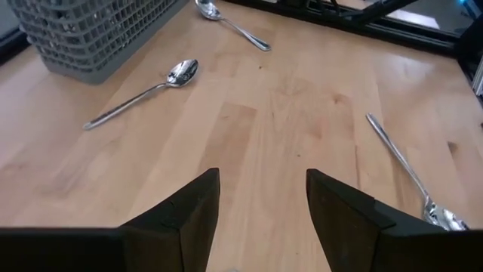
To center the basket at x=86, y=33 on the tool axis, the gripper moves 7.7in to the left and 2.9in up.
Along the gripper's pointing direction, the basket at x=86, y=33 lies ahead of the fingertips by 8.3in.
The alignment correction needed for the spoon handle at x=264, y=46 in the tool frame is 1.0in to the right and 2.4in up.
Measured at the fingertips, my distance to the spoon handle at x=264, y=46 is 14.9in.
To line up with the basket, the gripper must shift left.
